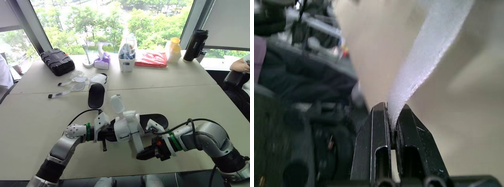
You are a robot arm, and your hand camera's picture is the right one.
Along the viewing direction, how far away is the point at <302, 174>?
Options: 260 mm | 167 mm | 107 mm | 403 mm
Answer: 167 mm
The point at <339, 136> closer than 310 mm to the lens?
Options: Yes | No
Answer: Yes
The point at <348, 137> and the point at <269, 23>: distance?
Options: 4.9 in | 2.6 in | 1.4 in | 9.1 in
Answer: 9.1 in
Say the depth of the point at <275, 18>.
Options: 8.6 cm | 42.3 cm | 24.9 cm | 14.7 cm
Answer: 24.9 cm
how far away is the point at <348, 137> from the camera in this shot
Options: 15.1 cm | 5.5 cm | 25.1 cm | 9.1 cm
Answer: 25.1 cm
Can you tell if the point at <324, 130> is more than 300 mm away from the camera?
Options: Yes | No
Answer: No
